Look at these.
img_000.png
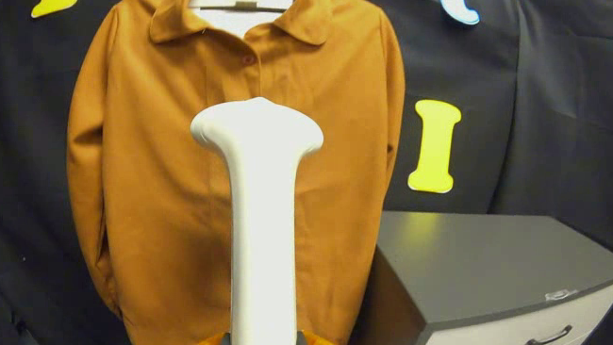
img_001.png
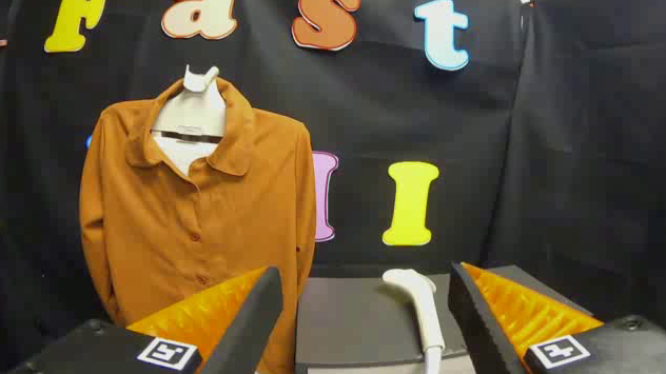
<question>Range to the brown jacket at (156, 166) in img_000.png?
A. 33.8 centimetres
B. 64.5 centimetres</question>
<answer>A. 33.8 centimetres</answer>
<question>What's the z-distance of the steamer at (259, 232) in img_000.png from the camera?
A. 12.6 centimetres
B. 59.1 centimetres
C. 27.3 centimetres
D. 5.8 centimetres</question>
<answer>A. 12.6 centimetres</answer>
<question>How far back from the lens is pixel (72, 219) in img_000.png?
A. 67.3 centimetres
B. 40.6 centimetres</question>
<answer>A. 67.3 centimetres</answer>
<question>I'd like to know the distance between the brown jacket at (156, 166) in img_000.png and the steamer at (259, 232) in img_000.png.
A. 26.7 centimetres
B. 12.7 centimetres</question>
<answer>A. 26.7 centimetres</answer>
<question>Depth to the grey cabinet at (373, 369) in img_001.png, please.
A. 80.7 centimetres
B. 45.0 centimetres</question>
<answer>B. 45.0 centimetres</answer>
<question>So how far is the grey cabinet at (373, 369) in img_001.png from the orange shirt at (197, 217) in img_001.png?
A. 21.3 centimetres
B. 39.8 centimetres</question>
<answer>B. 39.8 centimetres</answer>
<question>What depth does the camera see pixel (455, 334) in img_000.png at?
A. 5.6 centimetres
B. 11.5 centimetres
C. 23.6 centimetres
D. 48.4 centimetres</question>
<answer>C. 23.6 centimetres</answer>
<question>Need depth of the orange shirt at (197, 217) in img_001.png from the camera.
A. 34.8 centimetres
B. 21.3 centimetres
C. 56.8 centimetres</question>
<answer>C. 56.8 centimetres</answer>
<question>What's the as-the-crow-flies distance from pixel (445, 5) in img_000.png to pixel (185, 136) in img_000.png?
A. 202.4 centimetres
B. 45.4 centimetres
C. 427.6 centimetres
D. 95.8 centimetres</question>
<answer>D. 95.8 centimetres</answer>
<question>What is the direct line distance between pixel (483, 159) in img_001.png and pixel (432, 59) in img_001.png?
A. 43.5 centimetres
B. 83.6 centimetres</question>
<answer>A. 43.5 centimetres</answer>
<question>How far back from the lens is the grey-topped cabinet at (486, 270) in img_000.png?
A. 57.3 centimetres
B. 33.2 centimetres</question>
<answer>B. 33.2 centimetres</answer>
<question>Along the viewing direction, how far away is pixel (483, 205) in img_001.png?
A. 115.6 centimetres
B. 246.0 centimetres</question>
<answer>A. 115.6 centimetres</answer>
